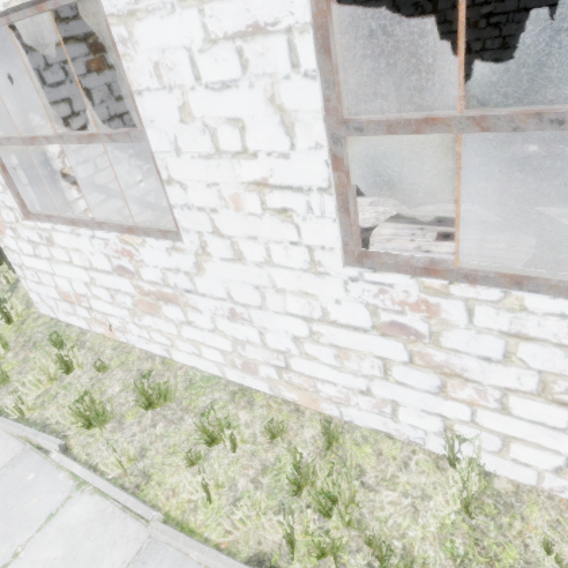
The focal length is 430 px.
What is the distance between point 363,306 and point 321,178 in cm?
104

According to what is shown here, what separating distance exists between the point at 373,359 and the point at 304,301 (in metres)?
0.73

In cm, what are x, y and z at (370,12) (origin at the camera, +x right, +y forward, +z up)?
(213, 1038, 673)

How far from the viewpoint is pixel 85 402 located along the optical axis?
490 centimetres

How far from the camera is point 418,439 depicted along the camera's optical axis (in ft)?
12.6

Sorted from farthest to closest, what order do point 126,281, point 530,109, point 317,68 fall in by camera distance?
1. point 126,281
2. point 317,68
3. point 530,109

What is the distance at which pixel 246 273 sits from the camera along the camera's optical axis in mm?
3769

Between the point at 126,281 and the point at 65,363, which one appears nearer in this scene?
the point at 126,281

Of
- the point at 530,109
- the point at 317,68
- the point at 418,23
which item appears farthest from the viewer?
the point at 418,23

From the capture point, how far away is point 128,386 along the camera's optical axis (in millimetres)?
5198

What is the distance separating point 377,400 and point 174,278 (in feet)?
7.45

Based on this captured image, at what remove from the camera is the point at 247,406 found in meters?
4.62

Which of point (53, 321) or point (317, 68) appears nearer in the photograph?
point (317, 68)

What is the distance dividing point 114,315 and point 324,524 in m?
3.68

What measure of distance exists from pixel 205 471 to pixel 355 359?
1.77m

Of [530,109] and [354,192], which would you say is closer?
[530,109]

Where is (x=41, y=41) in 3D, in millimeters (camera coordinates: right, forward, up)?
(-3521, 5984, 3522)

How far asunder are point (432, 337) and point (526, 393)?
0.69 metres

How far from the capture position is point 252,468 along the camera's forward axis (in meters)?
4.02

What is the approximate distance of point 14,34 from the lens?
568 centimetres

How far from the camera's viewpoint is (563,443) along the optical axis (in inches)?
121

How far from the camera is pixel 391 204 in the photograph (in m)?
7.02

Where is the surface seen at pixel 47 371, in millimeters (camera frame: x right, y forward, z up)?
(-2936, 5363, -1076)
